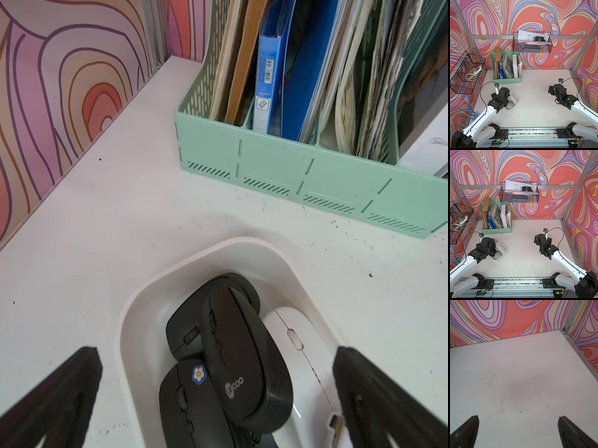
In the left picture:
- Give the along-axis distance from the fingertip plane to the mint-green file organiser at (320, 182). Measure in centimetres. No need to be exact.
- Approx. 21 centimeters.
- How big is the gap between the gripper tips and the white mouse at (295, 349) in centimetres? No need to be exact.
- Approx. 13 centimeters.
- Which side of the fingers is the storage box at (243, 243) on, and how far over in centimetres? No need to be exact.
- Right by 3 centimeters.
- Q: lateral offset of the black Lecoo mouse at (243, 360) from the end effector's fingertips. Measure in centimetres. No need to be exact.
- Right by 2 centimeters.
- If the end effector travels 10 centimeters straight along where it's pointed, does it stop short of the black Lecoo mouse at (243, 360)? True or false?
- False.
